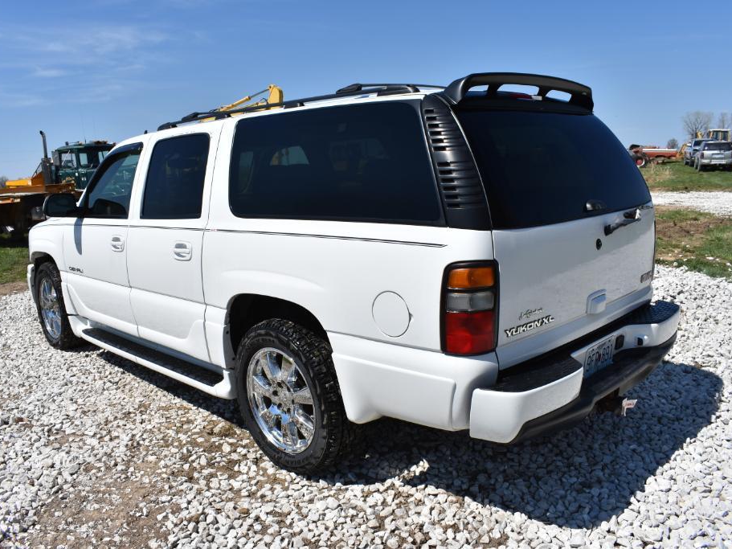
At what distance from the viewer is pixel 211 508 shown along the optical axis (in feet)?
10.0

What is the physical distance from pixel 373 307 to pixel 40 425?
3.02 metres

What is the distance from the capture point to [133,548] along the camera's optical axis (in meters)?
2.78

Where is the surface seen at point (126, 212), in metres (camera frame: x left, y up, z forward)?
(1.85, 0.48, 4.28)

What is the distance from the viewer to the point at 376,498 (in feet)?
10.1

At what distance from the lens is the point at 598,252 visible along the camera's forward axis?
2990 millimetres

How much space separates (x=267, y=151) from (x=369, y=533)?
7.23ft

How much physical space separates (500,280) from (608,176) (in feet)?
4.20

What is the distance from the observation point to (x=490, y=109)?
111 inches

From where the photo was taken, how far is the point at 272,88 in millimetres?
12958

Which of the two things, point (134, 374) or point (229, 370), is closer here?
point (229, 370)

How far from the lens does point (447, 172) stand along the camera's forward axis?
8.32ft

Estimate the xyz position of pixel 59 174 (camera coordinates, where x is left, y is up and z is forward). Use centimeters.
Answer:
(941, 309, 1697)

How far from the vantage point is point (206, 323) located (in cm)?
359

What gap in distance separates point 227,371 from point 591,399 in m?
2.15

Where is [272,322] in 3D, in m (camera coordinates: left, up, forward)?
(0.54, -0.28, 3.23)

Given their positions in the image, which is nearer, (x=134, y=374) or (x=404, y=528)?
(x=404, y=528)

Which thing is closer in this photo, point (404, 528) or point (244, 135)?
point (404, 528)

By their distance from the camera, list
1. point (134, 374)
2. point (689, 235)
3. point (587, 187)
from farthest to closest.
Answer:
point (689, 235) > point (134, 374) > point (587, 187)

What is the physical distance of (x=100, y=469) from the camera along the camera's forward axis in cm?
351

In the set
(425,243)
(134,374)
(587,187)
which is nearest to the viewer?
(425,243)

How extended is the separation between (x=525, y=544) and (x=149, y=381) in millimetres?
3496

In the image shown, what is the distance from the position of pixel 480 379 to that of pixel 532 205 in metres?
0.85
